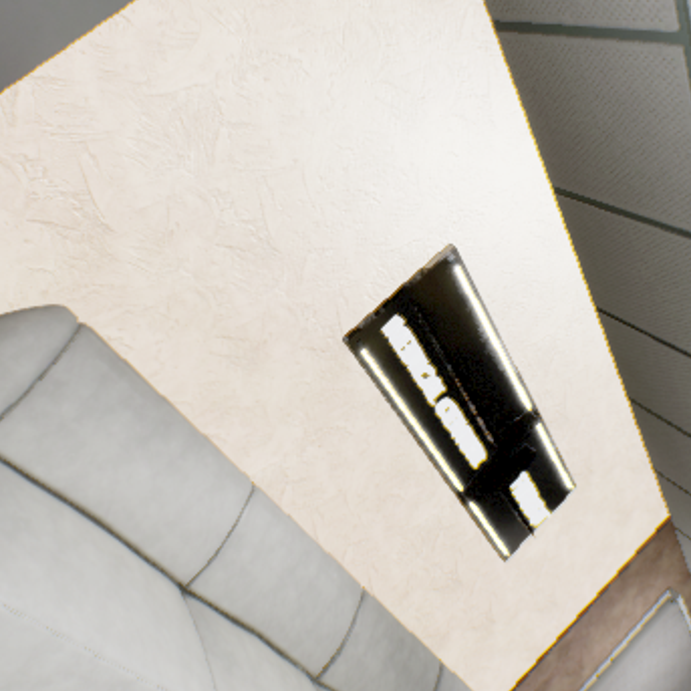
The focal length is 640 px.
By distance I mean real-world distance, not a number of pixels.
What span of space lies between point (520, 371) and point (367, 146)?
191 cm

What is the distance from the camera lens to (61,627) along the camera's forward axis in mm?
2013

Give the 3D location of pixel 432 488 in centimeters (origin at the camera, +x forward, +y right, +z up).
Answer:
(412, 53, -83)

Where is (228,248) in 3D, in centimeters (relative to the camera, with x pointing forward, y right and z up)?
(269, -49, 43)

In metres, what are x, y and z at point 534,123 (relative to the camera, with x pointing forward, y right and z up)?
(3.11, 0.95, 1.13)

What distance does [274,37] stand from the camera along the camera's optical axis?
7.73 ft

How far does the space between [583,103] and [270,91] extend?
4.51 ft

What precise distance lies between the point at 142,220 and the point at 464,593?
3.59m

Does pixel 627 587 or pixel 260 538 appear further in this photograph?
pixel 627 587

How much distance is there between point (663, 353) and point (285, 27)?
287 cm

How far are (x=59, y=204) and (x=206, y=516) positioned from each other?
1476 millimetres

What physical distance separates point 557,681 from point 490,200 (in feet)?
15.8

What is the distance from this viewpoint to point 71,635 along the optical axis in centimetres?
204

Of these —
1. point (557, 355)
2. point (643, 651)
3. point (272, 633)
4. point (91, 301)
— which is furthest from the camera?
point (643, 651)

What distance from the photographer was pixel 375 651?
4102 mm

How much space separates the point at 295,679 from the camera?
11.2 feet

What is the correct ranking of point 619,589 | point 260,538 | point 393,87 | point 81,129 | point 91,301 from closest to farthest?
point 81,129
point 91,301
point 393,87
point 260,538
point 619,589

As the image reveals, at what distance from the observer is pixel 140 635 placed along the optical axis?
92.2 inches

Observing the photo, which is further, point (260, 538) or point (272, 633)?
point (272, 633)

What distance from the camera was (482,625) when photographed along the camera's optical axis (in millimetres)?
5136

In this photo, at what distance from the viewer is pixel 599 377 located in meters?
4.53

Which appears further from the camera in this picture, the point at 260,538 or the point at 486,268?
the point at 486,268

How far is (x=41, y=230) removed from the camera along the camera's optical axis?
2289 mm
